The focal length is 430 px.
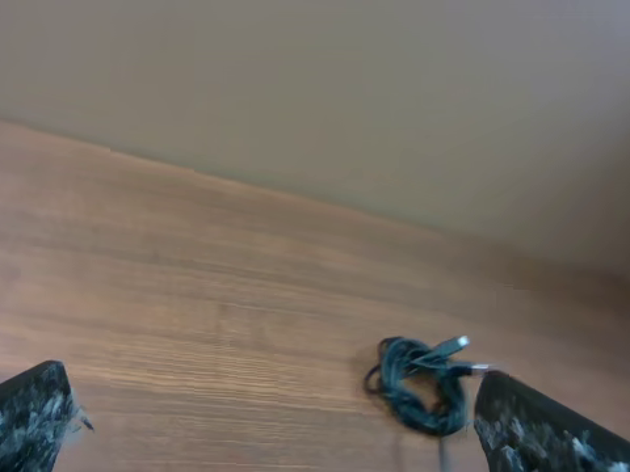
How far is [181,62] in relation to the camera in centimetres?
53.2

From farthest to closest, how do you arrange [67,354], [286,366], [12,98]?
[12,98]
[286,366]
[67,354]

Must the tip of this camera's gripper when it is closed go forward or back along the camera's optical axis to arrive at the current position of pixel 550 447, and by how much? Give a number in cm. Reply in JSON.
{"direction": "back", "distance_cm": 2.0}

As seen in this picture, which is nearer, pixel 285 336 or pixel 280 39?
pixel 285 336

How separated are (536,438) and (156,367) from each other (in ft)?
0.888

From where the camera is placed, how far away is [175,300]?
0.360 meters

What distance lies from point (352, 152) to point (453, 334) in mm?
305

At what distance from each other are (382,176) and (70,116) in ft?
1.509

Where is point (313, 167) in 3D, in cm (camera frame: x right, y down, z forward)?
(-0.5, -10.5, 65.3)

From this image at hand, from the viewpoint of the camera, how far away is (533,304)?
2.149 ft

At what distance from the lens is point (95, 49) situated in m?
0.499

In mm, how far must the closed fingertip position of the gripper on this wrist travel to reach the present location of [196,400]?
219

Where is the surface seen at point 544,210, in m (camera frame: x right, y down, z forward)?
(0.412, -0.046, 0.803)

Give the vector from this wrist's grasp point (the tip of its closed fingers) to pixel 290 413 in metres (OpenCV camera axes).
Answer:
(-0.009, 0.096, 0.214)

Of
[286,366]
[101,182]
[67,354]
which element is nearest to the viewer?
[67,354]

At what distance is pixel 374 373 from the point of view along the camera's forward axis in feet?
1.262

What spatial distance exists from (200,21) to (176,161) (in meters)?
0.189

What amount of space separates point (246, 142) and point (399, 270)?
0.280m

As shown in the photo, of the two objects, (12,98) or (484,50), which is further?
(484,50)

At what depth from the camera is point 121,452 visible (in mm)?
236

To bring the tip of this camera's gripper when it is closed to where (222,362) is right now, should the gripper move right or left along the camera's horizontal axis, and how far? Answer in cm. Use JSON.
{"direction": "left", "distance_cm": 6.3}

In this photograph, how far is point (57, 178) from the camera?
44.4cm

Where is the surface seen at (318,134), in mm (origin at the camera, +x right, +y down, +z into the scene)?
(3, -149, 627)

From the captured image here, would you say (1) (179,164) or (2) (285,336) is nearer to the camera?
(2) (285,336)

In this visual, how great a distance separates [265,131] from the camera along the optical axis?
1.989 feet

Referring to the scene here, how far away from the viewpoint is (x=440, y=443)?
344mm

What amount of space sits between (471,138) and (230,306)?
19.46 inches
